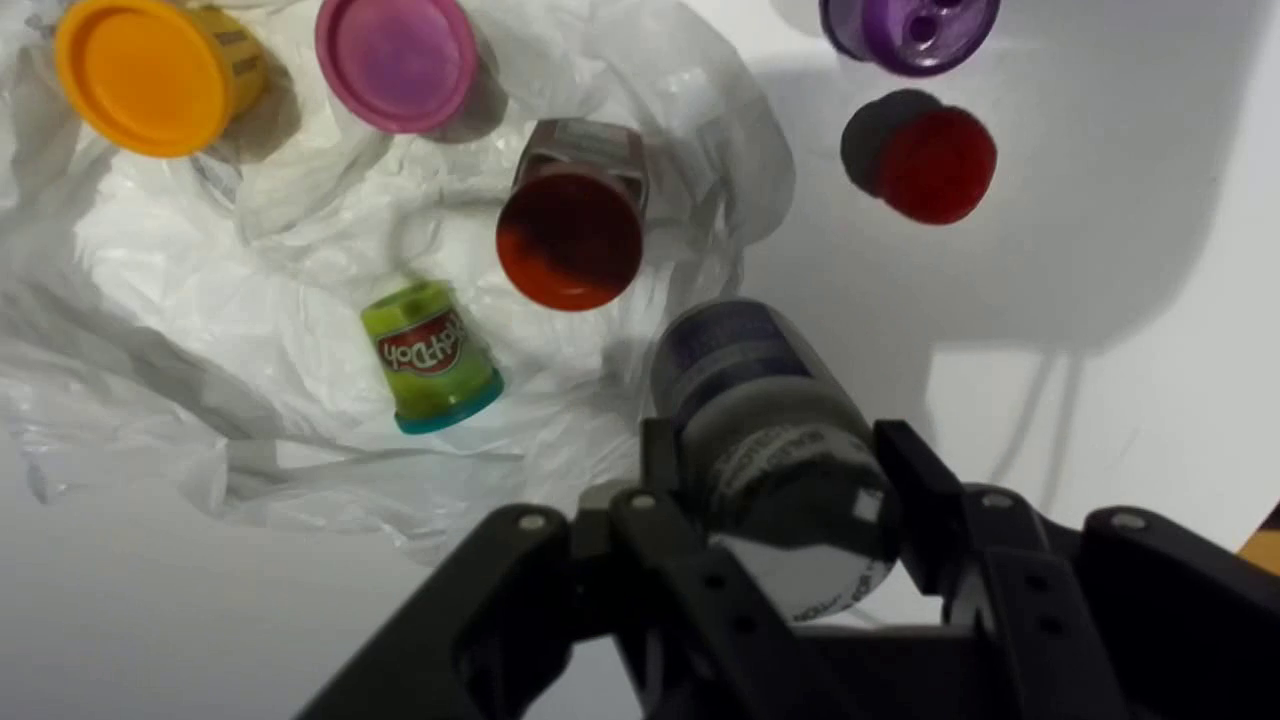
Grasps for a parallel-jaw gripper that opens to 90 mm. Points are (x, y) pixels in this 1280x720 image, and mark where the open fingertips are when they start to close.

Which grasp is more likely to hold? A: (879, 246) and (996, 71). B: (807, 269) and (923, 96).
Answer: A

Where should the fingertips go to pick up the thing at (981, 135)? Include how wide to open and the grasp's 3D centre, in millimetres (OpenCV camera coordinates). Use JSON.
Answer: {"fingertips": [[849, 207], [1000, 101]], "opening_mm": 69, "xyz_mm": [115, -85, 302]}

